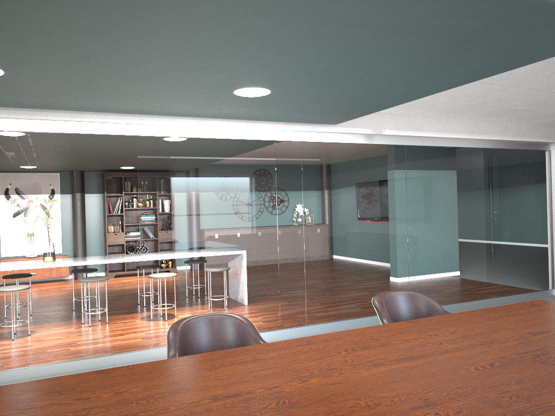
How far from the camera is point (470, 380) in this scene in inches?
57.8

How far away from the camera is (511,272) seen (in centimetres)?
586

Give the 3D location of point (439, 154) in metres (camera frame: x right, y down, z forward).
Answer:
(1.82, -0.60, 5.40)

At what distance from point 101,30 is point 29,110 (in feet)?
6.13

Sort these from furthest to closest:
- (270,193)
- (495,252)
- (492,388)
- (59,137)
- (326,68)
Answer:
(495,252) → (59,137) → (270,193) → (326,68) → (492,388)

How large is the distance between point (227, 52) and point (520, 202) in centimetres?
486

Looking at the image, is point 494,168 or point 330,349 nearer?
point 330,349

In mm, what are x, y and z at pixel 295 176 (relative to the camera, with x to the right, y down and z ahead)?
(175, -305, 4620)

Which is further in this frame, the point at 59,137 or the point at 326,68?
the point at 59,137

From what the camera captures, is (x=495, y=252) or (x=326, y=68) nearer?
(x=326, y=68)

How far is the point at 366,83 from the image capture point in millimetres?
3090

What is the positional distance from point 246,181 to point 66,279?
6.15m

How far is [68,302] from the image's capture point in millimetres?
6706

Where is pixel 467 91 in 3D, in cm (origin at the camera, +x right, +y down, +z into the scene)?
(163, -100, 412)

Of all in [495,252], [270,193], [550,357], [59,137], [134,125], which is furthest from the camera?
[495,252]

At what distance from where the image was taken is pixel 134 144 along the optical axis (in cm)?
568

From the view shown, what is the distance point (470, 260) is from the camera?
5573mm

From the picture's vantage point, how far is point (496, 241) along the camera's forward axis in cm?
576

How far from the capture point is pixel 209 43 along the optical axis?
7.43 ft

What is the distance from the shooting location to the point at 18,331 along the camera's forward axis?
16.9ft

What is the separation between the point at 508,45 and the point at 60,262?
4.87m

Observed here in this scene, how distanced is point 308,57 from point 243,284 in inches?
95.4

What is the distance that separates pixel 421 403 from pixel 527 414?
26cm
